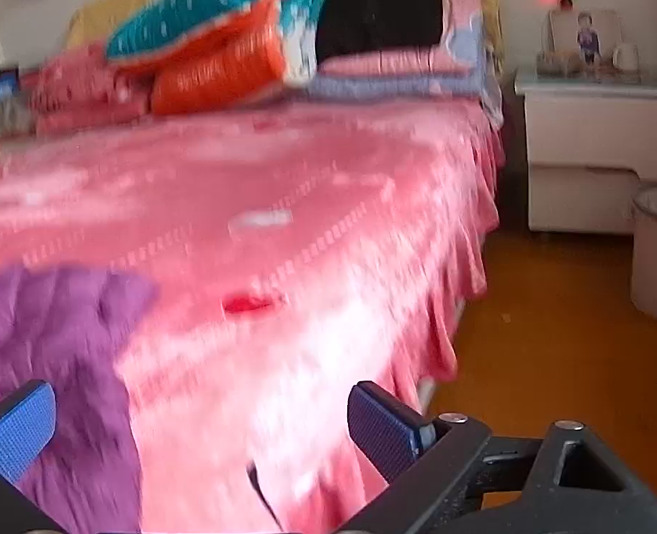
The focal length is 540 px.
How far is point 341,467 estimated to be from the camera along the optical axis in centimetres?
41.9

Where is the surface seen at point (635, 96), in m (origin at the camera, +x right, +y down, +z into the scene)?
(0.814, -0.424, 1.155)

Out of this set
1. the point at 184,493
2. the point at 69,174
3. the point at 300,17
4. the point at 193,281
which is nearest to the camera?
the point at 184,493

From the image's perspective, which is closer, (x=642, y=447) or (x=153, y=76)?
(x=642, y=447)

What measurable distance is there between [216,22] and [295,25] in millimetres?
220

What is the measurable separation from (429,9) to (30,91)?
1.923m

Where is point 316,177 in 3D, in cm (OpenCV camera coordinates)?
(-1.7, -13.7, 80.9)

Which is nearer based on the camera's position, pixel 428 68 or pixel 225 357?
pixel 225 357

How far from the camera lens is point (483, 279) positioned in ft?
3.030

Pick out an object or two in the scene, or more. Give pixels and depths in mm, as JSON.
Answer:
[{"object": "white nightstand", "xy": [609, 149], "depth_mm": 1238}]

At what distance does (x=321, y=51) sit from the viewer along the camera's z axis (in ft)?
4.420

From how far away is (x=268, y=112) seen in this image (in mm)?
1349

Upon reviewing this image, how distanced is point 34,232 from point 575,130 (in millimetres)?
1266

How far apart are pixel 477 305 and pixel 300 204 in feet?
2.210

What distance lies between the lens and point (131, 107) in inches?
62.11

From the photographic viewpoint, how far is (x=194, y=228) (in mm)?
680

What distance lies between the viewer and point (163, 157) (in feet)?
3.532

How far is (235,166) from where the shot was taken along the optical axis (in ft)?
3.086
